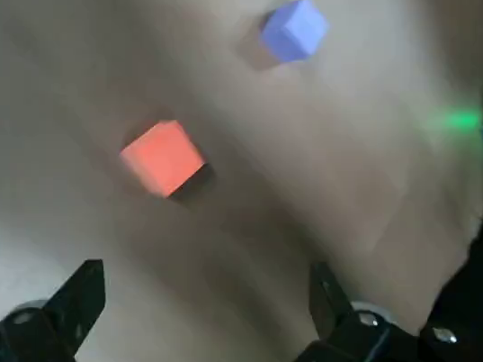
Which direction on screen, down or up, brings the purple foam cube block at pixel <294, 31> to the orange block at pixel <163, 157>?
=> down
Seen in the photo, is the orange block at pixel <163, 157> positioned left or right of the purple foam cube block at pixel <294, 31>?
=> left
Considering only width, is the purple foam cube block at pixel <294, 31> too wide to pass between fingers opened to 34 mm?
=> yes
